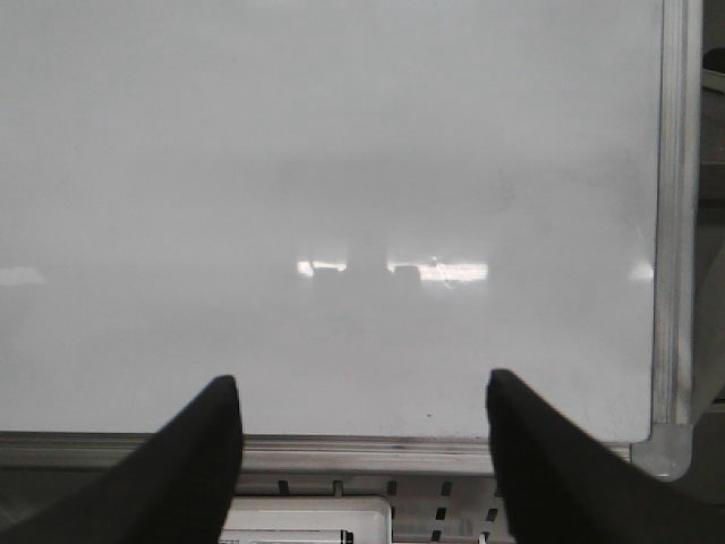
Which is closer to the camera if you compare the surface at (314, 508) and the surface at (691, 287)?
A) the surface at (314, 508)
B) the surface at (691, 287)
B)

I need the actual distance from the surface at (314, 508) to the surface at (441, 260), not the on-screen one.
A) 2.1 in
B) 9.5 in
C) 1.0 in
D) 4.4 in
B)

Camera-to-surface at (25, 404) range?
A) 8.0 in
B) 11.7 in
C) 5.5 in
B)

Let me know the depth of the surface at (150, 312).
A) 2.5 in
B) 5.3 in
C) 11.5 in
C)

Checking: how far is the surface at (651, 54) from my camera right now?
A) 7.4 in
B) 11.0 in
B)

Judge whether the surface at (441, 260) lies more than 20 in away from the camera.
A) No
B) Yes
A)

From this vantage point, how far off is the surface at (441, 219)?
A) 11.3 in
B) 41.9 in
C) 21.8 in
A)

